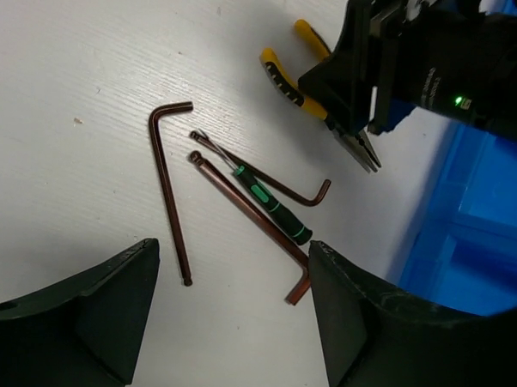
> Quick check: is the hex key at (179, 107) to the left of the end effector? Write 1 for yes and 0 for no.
1
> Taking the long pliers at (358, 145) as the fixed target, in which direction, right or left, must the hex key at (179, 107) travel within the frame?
Right.
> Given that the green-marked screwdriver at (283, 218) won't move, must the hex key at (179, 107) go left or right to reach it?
Right.
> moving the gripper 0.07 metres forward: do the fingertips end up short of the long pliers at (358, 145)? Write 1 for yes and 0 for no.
1
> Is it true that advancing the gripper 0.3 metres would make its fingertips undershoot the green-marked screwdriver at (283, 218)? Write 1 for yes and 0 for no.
0
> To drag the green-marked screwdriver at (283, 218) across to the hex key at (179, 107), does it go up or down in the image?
Up.
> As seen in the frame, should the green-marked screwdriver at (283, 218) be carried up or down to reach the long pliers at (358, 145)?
Up.
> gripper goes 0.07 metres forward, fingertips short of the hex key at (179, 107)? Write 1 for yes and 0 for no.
1
